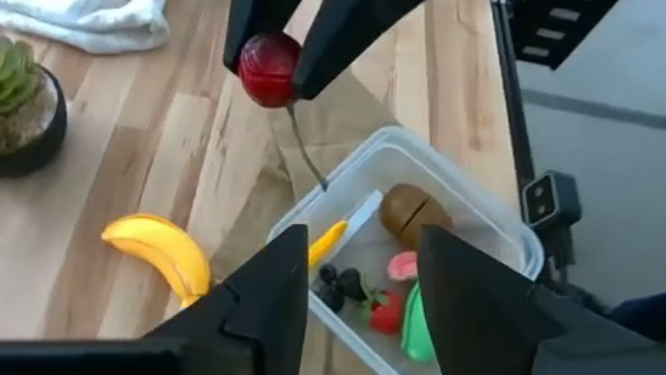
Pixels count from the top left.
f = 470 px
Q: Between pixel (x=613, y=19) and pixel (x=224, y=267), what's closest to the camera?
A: Pixel (x=224, y=267).
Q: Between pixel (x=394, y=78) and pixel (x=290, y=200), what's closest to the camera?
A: Pixel (x=290, y=200).
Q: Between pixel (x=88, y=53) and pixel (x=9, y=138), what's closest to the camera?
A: Pixel (x=9, y=138).
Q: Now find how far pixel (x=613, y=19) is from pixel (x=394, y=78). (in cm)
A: 223.6 centimetres.
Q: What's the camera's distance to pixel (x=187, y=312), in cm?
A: 6.6 centimetres.
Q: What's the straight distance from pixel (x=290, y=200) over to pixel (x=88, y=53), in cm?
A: 26.0 centimetres.
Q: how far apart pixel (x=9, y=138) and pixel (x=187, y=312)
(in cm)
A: 35.6 centimetres.
